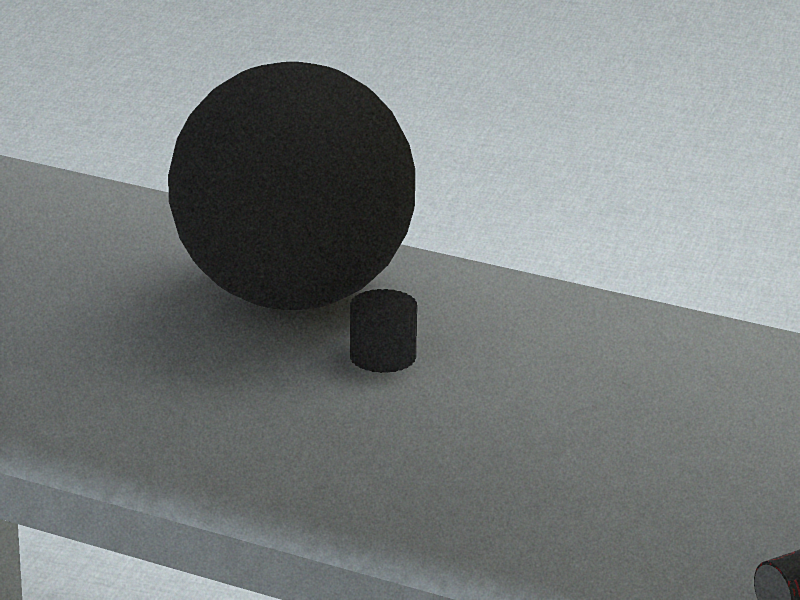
the cap at (x=383, y=330) z-depth: 0.661 m
estimated depth of the ball at (x=292, y=185): 0.656 m
camera distance pixel (x=172, y=2) minus pixel (x=619, y=273): 0.325 m
pixel (x=330, y=482) camera distance: 0.617 m
pixel (x=56, y=130) distance from lens: 1.395 m
pixel (x=679, y=261) vs pixel (x=3, y=535) farther: pixel (x=679, y=261)
measured depth of pixel (x=6, y=578): 0.849 m
